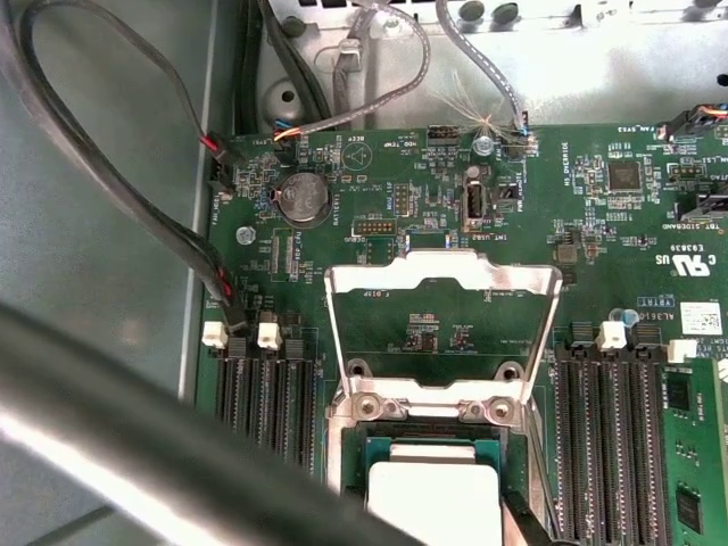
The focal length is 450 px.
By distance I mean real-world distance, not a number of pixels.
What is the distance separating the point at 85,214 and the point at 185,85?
0.078m

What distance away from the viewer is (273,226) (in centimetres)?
18.2

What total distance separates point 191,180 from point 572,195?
0.148m

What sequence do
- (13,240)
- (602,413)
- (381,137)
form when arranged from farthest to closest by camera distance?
(381,137)
(602,413)
(13,240)

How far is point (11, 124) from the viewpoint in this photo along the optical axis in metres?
0.096

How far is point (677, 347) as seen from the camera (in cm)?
13.9

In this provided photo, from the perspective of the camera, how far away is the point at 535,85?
19.4cm

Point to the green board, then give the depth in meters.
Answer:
[377,171], 0.181 meters

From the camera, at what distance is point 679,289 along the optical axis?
6.33 inches

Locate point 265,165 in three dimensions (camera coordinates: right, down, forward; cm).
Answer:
(-4.1, -4.7, 18.7)

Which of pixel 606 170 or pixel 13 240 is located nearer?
pixel 13 240

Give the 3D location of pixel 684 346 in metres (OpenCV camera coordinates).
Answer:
(0.100, 0.021, 0.139)

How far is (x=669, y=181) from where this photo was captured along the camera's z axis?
6.58 inches

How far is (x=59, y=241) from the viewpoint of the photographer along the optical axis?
0.110m

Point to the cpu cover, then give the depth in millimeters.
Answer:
[440, 273], 117 millimeters

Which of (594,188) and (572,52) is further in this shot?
(572,52)

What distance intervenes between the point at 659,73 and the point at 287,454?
0.218 m

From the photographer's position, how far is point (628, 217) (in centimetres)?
16.7

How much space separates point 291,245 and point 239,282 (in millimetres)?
26
